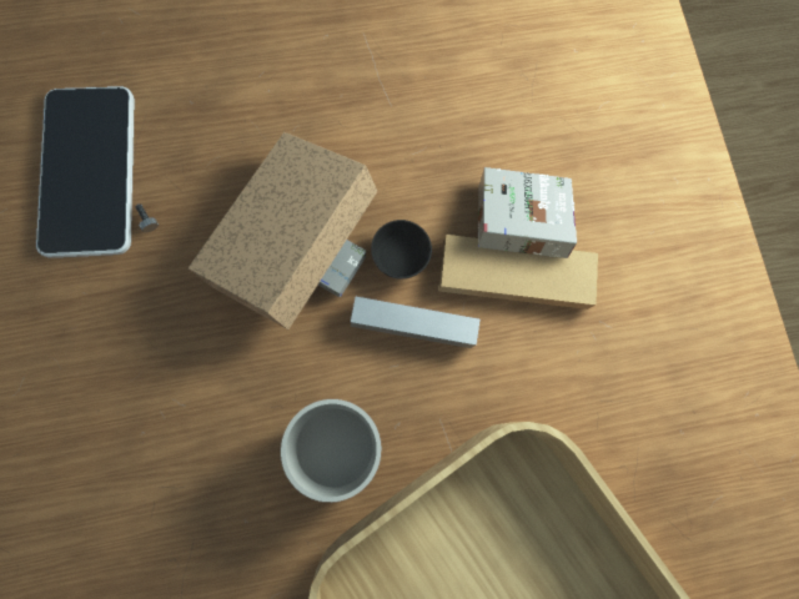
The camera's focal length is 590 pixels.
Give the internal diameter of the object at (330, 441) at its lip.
65 mm
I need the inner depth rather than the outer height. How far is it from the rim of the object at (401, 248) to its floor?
18 mm
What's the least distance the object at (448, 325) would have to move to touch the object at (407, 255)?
22 mm
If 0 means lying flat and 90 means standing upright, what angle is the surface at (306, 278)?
72°
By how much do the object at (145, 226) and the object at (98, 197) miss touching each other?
5 mm
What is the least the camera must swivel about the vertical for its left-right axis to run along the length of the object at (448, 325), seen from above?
10°
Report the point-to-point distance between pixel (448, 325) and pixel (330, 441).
134 mm
